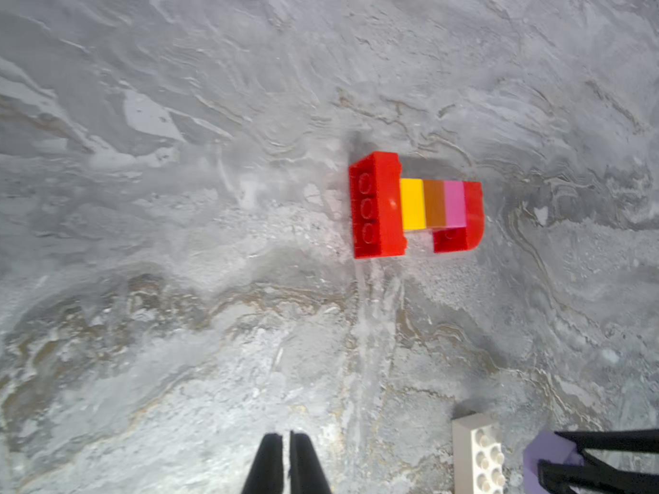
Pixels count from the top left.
If the end effector travels 4 centimeters straight along where it's pointed, does it stop short of the lilac brick at column 551, row 448? Answer in JSON. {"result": true}
Gripper frame: the pink brick at column 456, row 216's up/down offset from the tool axis, in centimeters? Answer in JSON. Use signs: + is up. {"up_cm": 1.8}
Sideways distance, fingertips to the pink brick at column 456, row 216, in centimeters? Answer in JSON. Positive means left. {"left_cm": -12.0}
